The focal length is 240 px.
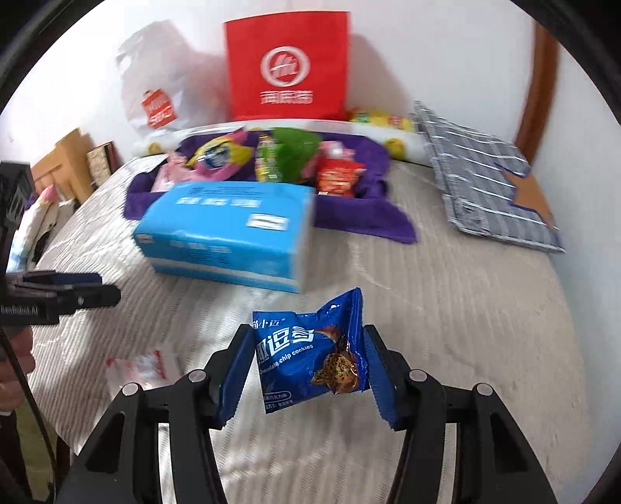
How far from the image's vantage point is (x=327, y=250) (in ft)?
0.77

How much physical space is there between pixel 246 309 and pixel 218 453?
0.12m

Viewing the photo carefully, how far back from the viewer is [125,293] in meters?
0.20

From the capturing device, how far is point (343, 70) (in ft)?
0.98

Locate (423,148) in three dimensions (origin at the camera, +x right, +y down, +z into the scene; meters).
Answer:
(0.206, -0.215, 0.348)

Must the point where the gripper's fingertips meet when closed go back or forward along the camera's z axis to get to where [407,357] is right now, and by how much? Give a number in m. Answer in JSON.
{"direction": "forward", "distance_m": 0.035}

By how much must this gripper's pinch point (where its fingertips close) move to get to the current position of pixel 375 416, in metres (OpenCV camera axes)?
(0.046, 0.065, 0.009)

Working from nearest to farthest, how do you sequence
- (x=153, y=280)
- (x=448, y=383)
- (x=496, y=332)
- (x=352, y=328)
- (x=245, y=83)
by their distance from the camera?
(x=352, y=328) < (x=448, y=383) < (x=496, y=332) < (x=153, y=280) < (x=245, y=83)

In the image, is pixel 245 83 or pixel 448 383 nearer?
pixel 448 383

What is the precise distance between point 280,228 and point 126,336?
0.17 m

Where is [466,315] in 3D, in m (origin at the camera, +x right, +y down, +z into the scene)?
(0.150, 0.043, 0.186)

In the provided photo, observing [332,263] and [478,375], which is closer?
[478,375]

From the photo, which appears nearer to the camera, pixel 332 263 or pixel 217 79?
pixel 332 263

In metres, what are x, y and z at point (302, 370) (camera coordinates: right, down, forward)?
(-0.002, 0.043, 0.097)

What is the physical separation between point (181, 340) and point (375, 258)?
0.19 m

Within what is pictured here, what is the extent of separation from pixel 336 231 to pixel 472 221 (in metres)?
0.17

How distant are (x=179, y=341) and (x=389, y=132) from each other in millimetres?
429

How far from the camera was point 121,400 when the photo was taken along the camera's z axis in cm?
5.1

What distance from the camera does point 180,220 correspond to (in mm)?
175

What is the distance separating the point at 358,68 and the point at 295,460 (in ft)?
2.05

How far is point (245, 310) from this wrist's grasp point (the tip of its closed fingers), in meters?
0.08

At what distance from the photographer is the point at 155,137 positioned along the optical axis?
392 mm

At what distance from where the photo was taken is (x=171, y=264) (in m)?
0.20

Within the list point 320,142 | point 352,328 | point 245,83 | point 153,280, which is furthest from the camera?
point 245,83

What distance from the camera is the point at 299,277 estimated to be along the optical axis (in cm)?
18.8

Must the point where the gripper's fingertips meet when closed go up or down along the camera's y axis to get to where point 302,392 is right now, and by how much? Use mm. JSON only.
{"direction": "down", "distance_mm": 19}

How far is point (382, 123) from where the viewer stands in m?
0.40
